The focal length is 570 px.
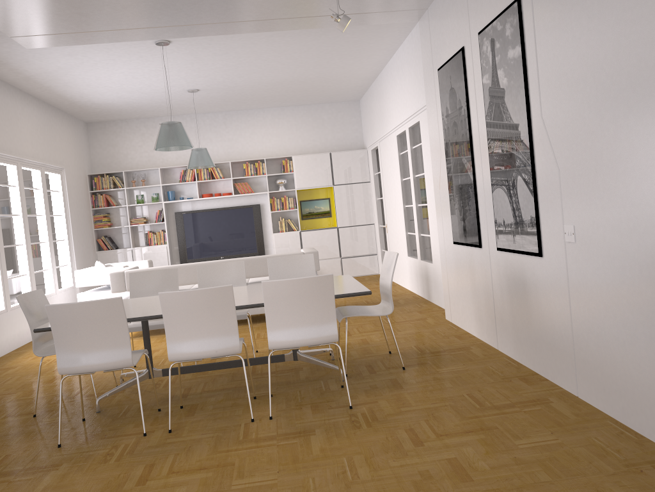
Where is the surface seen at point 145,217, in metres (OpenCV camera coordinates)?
(-3.54, -0.32, 11.03)

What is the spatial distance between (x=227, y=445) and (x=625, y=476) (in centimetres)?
213

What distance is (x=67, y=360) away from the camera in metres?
3.65

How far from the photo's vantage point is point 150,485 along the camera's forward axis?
2.97 m

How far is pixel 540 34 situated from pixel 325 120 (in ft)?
26.2

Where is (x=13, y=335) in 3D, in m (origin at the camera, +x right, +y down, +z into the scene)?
(-3.95, 1.27, 7.12)

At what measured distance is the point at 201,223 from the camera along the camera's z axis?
36.4 feet

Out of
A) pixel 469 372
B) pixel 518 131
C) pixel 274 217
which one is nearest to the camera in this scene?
pixel 518 131

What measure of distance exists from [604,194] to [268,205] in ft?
28.2

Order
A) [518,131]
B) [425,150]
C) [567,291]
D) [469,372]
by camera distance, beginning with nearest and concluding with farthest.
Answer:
[567,291], [518,131], [469,372], [425,150]

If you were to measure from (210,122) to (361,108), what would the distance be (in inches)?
119

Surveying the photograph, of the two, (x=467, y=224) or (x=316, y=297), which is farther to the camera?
(x=467, y=224)

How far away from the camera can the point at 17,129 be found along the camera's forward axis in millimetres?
7865

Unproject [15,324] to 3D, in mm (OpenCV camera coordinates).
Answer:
(-3970, 1149, 7221)

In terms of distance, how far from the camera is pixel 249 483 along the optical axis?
2.88m

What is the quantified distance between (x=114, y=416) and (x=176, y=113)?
7.82 m

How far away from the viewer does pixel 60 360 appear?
366 cm

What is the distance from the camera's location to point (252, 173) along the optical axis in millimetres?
10991

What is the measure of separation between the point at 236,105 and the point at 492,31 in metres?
7.13

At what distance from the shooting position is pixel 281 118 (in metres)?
11.3

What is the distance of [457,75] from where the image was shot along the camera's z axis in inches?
204

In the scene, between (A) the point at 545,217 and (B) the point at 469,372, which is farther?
(B) the point at 469,372

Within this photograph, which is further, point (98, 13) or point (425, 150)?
point (425, 150)
